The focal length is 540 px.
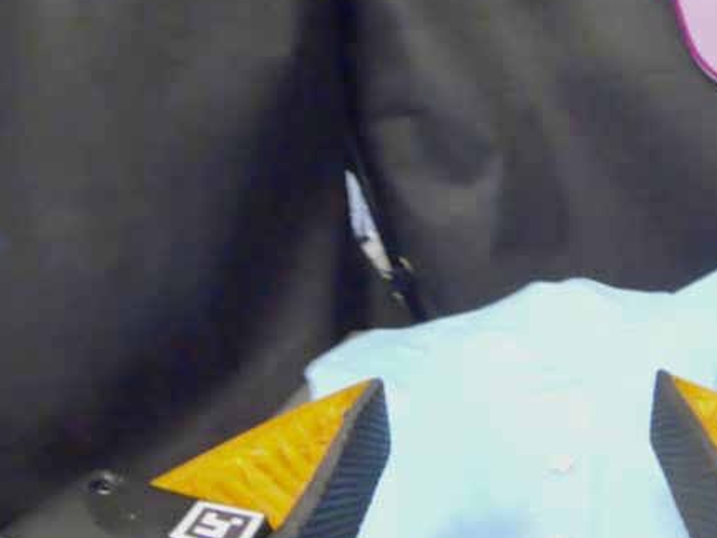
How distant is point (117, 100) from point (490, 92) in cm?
34.8

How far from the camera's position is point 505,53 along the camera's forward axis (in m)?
0.47

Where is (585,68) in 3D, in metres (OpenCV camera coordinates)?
(0.205, -0.212, 0.439)

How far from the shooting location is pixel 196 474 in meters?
0.11

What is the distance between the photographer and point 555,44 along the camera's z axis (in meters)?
0.44

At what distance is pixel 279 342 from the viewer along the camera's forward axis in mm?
440

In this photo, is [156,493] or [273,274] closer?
[156,493]

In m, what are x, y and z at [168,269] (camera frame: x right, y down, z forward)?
(-0.132, 0.006, 0.362)

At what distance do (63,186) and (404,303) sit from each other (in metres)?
0.44

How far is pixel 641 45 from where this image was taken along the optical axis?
1.315 ft

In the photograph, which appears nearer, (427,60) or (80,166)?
(80,166)

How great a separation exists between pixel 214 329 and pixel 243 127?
0.574 feet

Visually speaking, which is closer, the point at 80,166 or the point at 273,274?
the point at 80,166

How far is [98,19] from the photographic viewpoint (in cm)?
30.3

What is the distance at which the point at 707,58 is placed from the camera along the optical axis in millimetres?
373

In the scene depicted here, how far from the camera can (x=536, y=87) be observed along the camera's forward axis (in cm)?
47.0

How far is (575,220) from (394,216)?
199 mm
